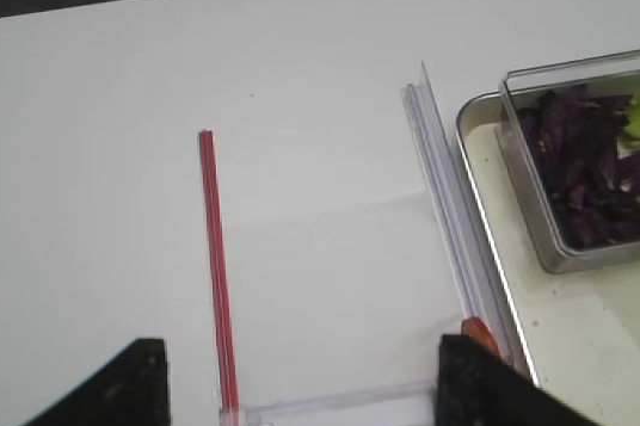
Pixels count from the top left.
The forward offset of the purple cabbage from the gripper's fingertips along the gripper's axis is 30.5 centimetres.
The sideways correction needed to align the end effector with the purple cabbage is 19.2 centimetres to the right.
